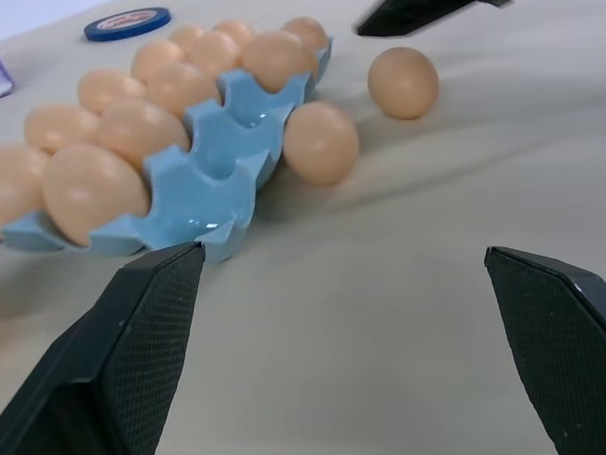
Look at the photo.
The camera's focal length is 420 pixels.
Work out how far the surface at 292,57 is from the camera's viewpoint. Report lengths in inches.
10.7 in
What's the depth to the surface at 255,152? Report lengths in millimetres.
220 mm
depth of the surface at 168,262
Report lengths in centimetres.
8.2 cm
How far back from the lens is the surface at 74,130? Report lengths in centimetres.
21.4 cm
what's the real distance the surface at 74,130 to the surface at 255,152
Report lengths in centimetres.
9.2 cm
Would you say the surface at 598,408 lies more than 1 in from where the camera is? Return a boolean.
true
